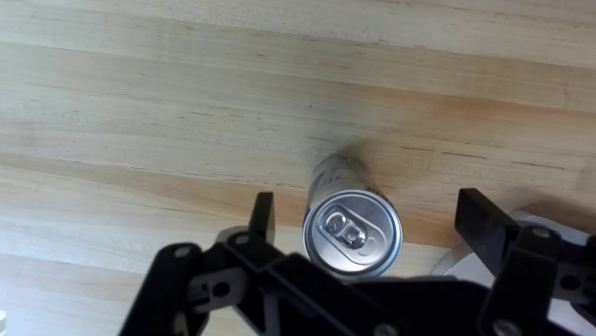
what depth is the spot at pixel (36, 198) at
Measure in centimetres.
33.2
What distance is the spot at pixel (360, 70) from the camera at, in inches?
11.7
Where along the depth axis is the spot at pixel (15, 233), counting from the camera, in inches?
13.4
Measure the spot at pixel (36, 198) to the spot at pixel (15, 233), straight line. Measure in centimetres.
4.5
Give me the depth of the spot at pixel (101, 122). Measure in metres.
0.317
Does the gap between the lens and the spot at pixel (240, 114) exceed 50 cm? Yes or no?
No
